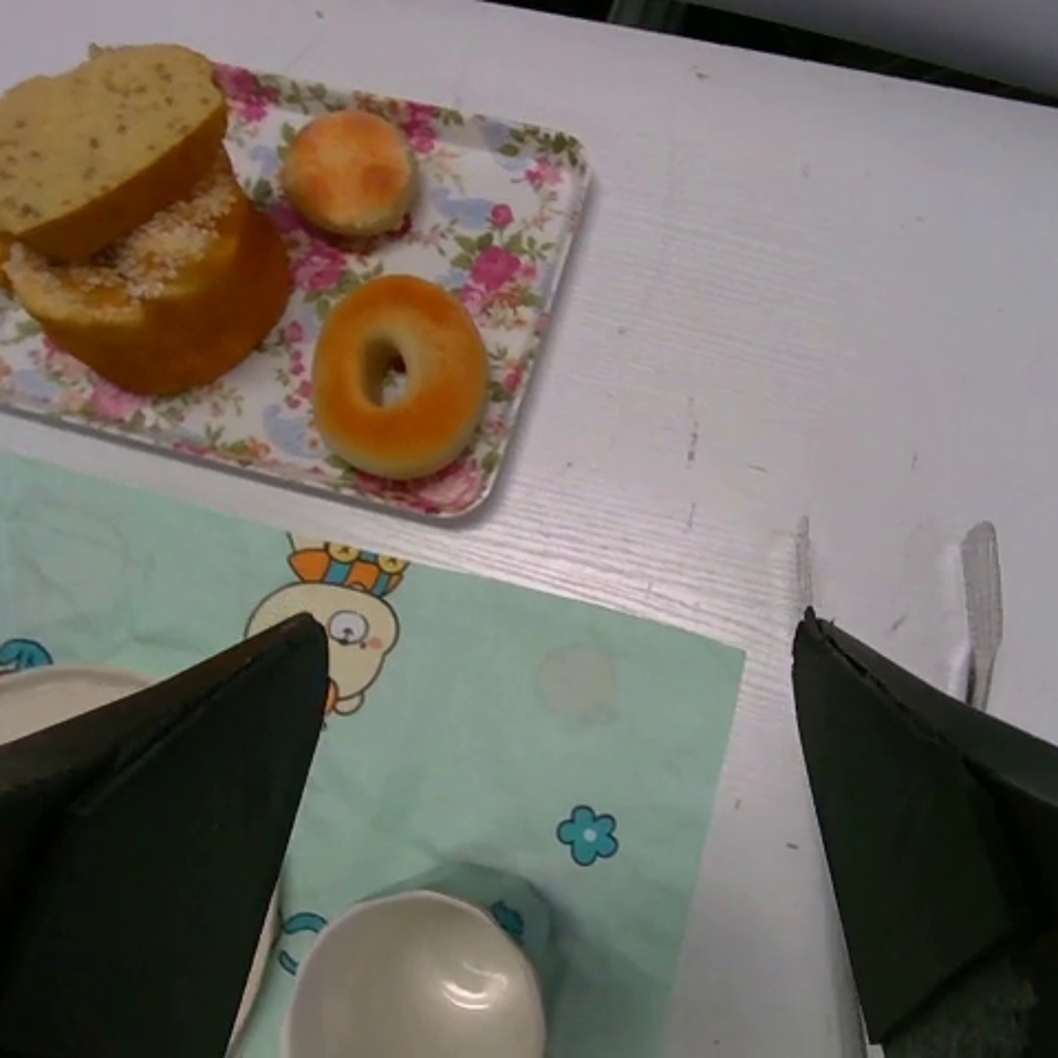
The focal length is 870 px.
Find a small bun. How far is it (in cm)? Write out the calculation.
Location: (349, 170)
Endpoints: (288, 143), (413, 206)
Span in the image = √((413 − 288)² + (206 − 143)²) = 140 px
Real span ≈ 6.8 cm
Depth = focal length × real span ÷ span in the image = 870 × 6.8 ÷ 140 = 42.3 cm
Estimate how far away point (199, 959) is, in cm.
10.1
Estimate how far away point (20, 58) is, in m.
0.497
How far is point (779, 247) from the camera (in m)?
0.442
